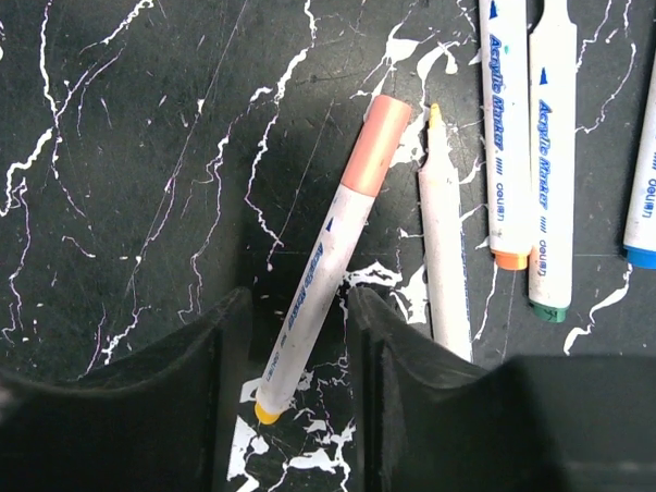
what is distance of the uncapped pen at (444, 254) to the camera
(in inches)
In this image, the depth of the uncapped pen at (444, 254) is roughly 5.5 in.
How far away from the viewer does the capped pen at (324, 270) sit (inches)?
From the lens, the capped pen at (324, 270) is about 5.6 in away.
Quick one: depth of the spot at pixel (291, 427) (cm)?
The spot at pixel (291, 427) appears at a camera distance of 17.0 cm.
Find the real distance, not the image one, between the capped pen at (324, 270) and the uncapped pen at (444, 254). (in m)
In the real scene, the capped pen at (324, 270) and the uncapped pen at (444, 254) are separated by 0.039 m, point to point.
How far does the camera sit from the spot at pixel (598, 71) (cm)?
Looking through the camera, the spot at pixel (598, 71) is about 13.3 cm away.
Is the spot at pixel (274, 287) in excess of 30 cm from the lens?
no
